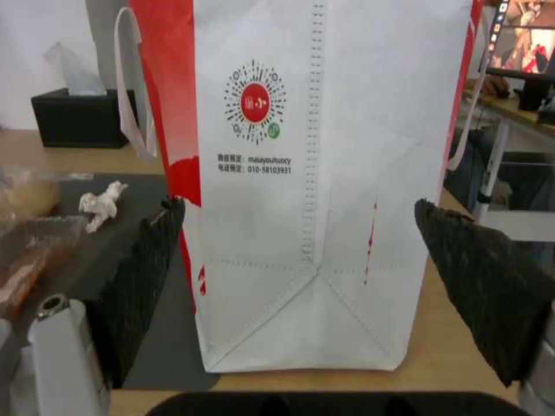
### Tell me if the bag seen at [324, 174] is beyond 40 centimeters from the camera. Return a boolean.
false

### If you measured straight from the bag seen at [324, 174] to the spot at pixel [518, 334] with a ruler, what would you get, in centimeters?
Roughly 15.3 centimeters in a straight line.

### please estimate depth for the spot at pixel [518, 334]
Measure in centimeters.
Estimated at 7.6 centimeters.

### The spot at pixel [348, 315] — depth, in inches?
Looks like 10.0 inches.

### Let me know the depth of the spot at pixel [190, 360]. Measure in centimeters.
About 28.8 centimeters from the camera.

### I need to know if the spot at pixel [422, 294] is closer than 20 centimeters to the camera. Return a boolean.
false

